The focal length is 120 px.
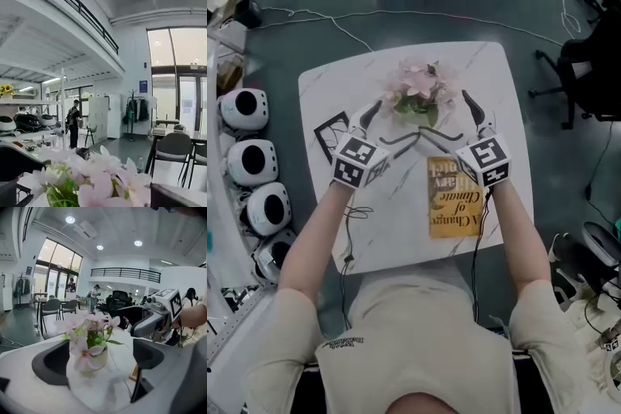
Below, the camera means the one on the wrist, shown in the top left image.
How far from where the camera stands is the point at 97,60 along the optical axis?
3260 millimetres

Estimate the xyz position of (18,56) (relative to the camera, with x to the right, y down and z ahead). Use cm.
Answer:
(-222.2, -139.1, 261.8)

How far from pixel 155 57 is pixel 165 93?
4.603 ft

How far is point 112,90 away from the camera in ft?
15.936

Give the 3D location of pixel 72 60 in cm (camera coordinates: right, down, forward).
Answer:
(-90.7, -131.8, 342.0)

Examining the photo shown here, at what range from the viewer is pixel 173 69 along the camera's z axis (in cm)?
416.7

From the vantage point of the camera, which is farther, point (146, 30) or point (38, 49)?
point (146, 30)

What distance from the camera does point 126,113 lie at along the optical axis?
176.60 inches

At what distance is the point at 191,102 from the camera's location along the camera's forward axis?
3.870 meters

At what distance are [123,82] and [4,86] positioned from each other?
418.4 cm

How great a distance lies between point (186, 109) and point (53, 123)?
4409mm

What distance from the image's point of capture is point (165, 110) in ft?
13.729

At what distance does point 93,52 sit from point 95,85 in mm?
2457

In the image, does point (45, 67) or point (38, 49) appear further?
point (45, 67)

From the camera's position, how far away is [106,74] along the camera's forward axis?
4.941 meters

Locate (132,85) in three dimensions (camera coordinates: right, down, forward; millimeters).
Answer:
(1113, -707, 4557)

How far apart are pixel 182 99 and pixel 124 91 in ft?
7.254

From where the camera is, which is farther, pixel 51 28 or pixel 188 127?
pixel 188 127

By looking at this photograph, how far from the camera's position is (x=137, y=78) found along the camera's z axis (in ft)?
14.728

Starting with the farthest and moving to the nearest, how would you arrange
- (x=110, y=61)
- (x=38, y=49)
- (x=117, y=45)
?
(x=117, y=45), (x=110, y=61), (x=38, y=49)

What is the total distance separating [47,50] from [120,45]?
10.177ft

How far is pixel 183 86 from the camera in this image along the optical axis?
4.062 meters

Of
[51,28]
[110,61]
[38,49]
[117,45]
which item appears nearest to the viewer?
[51,28]
